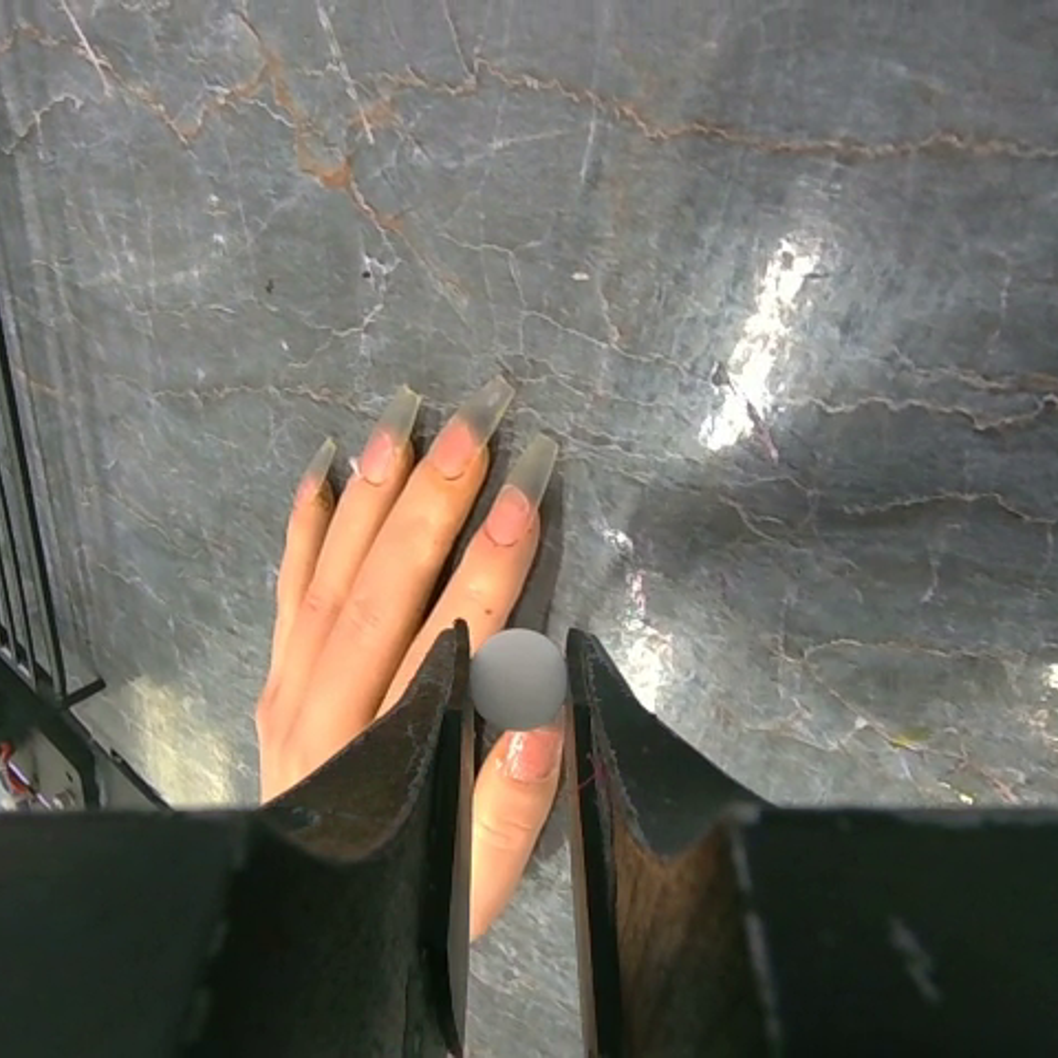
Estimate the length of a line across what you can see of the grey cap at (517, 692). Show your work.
Physical span ~ 1.5 cm
Edge pixels: (517, 629), (517, 728)
Apparent span = 728 - 629 = 99 px
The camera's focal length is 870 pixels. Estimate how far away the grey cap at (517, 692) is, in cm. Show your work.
Distance from the camera = focal length * physical span / apparent span = 870 * 1.5 / 99 = 13.2 cm
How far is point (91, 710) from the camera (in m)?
0.39
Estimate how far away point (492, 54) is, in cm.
14.0
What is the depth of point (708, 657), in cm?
16.2
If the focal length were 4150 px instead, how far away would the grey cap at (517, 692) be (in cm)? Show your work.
Distance from the camera = focal length * physical span / apparent span = 4150 * 1.5 / 99 = 62.9 cm
